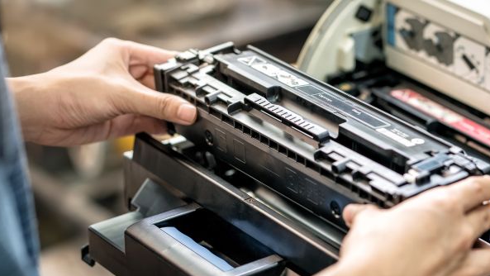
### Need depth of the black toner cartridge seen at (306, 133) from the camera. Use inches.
47.6 in

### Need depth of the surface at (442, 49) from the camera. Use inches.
57.9 in

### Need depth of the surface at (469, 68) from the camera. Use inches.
57.1 in

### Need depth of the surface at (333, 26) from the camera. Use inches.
60.0 in

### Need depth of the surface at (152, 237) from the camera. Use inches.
47.8 in

